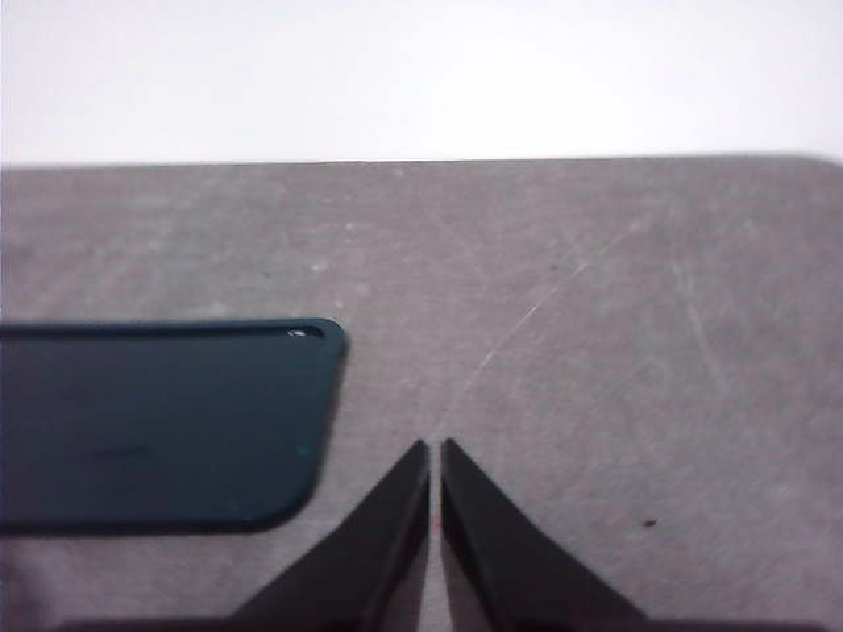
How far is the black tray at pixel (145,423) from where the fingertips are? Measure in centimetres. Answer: The gap is 24.7 cm.
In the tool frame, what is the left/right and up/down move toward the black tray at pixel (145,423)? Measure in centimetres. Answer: It's 15.2 cm to the left and 9.6 cm down.
